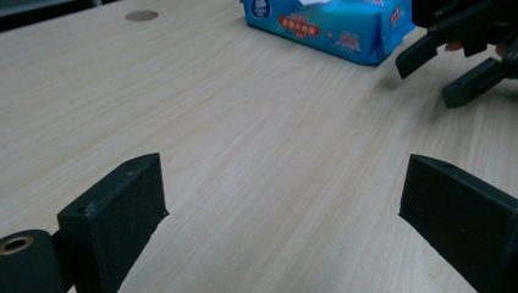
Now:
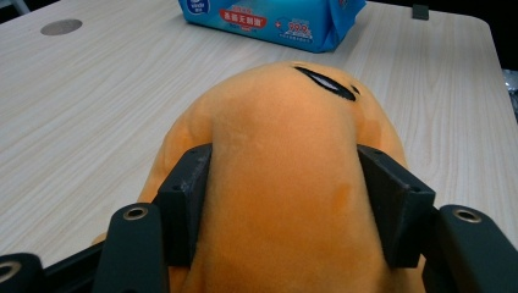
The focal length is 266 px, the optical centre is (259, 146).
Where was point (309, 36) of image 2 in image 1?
[357, 48]
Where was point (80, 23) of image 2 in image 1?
[156, 14]
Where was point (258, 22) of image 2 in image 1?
[312, 31]
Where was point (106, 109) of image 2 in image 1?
[173, 84]
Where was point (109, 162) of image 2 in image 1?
[171, 126]
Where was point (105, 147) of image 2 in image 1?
[169, 113]
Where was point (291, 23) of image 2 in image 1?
[342, 35]
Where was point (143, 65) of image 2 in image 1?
[206, 54]
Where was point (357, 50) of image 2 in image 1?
hidden
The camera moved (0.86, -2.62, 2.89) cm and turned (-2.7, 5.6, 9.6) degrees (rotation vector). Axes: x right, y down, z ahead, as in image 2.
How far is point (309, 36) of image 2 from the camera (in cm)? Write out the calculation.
Match in image 1: (357, 48)
Lens distortion: small
With the camera's turn undone = (357, 48) rotated by (2.7, -5.6, -9.6) degrees = (312, 24)
Parallax in y = 24 - 36 = -12 px
Pixels from centre = 24 - 146 = -122 px
Depth = (focal length * move down - pixels from centre * move ahead) / parallax = (266 * (-2.62) - (-122) * 2.89) / (-12) = (-696.92 - (-352.58)) / (-12) = -344.34 / (-12) = 28.7 cm
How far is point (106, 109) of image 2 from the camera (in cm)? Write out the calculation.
Match in image 1: (173, 84)
Lens distortion: small
With the camera's turn undone = (173, 84) rotated by (2.7, -5.6, -9.6) degrees = (131, 86)
Parallax in x = 131 - 106 = 25 px
Pixels from centre = 131 - 259 = -128 px
Depth = (focal length * move right - pixels from centre * move ahead) / parallax = (266 * 0.86 - (-128) * 2.89) / 25 = (228.76 - (-369.92)) / 25 = 598.68 / 25 = 23.9 cm
